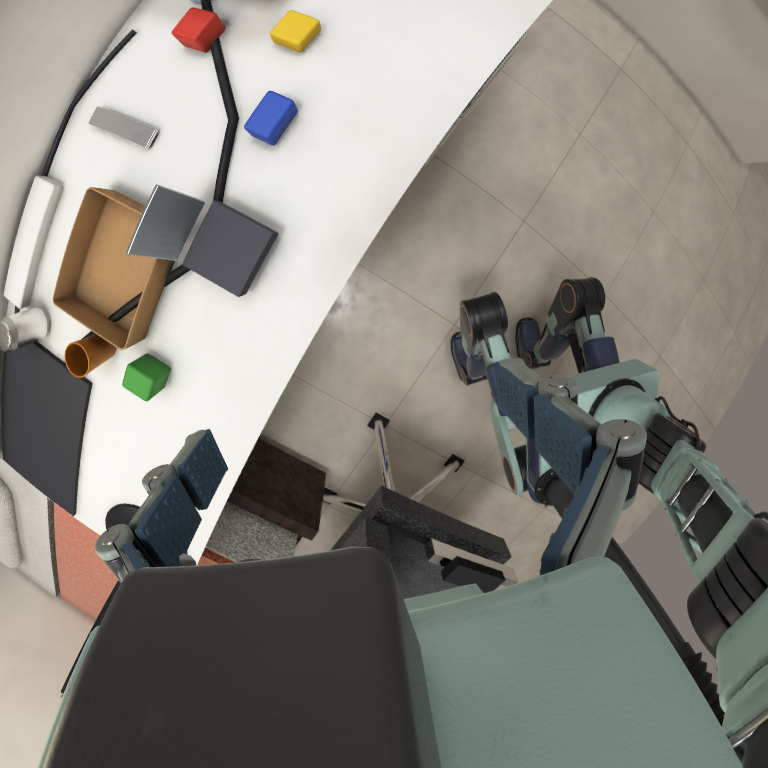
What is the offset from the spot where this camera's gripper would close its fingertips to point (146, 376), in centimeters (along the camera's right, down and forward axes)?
(-30.7, -2.7, 26.1)

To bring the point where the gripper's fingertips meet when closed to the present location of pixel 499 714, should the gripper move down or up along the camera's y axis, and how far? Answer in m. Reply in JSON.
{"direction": "down", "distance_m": 0.019}

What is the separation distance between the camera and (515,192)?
43.44 inches

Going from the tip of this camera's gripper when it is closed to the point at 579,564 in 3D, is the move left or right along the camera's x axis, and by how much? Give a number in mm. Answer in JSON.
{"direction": "right", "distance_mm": 43}

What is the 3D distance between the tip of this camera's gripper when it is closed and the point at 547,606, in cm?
13.7

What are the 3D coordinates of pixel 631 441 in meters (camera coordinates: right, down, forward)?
(0.070, 0.016, 0.088)

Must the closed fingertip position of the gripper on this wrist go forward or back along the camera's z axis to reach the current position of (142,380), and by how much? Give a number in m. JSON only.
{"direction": "forward", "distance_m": 0.260}

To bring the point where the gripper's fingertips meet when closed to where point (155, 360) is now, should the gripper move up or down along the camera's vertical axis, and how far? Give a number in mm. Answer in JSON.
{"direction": "up", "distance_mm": 51}

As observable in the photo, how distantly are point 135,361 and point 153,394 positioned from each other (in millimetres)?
54

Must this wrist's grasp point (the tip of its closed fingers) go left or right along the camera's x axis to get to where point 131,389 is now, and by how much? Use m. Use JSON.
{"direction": "left", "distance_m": 0.337}

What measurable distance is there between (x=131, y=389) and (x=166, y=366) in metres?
0.065

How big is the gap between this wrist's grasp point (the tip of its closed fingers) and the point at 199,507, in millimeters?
82

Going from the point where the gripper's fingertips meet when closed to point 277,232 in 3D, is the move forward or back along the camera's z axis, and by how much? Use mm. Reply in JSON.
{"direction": "forward", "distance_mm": 246}

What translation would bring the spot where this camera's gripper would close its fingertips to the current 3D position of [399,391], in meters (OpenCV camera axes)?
(0.070, 0.011, 1.169)

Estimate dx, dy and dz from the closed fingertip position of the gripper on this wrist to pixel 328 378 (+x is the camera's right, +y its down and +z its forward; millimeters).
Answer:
(-182, -36, 1136)

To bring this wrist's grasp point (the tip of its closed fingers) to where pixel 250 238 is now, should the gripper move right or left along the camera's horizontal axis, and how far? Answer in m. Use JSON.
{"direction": "left", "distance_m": 0.142}

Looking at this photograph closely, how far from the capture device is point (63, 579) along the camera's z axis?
0.878 metres

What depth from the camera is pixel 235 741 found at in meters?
0.015

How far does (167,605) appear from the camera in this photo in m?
0.027
